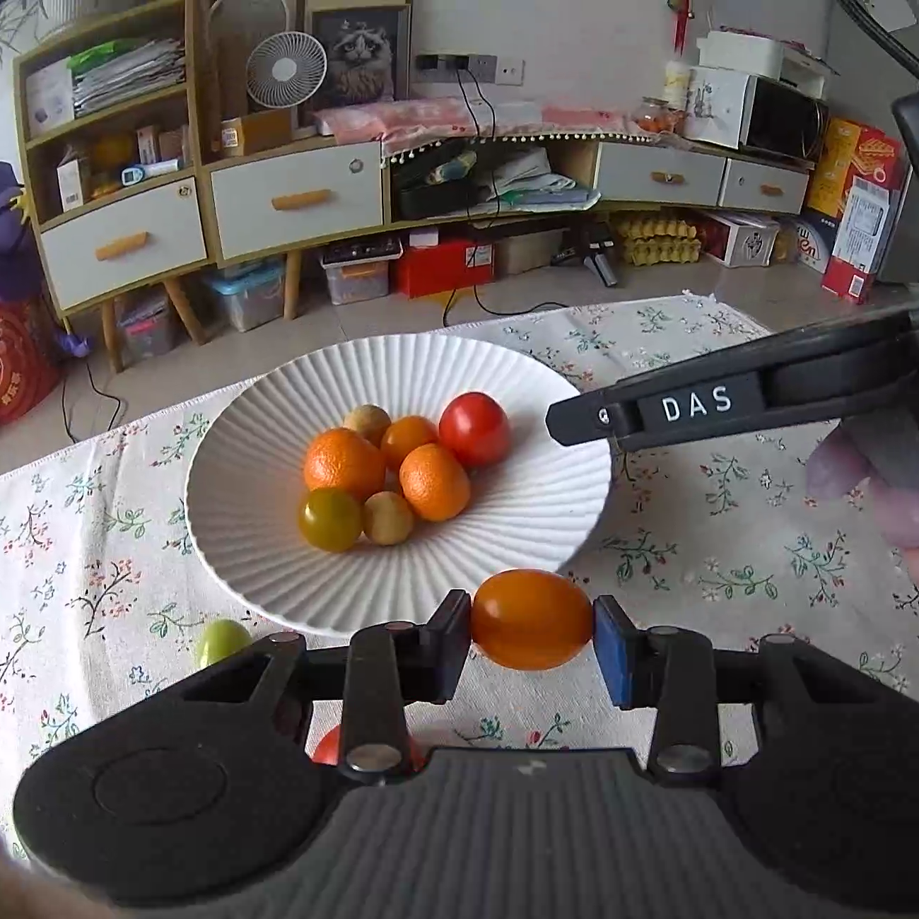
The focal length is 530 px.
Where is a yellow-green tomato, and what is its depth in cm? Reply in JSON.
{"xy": [329, 518], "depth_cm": 21.3}
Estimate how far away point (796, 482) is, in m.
0.308
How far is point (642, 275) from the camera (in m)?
1.371
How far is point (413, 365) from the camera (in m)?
0.311
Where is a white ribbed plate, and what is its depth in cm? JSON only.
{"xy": [264, 552], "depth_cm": 20.7}
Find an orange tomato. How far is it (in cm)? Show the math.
Pixel: (531, 619)
Endpoints: (530, 569), (530, 670)
Span in pixels = 670 - 569 = 101 px
Real span ~ 2.8 cm
Distance from the camera = focal length * real span / span in pixels = 530 * 2.8 / 101 = 14.7 cm
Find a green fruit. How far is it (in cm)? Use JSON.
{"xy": [222, 640], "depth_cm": 18.2}
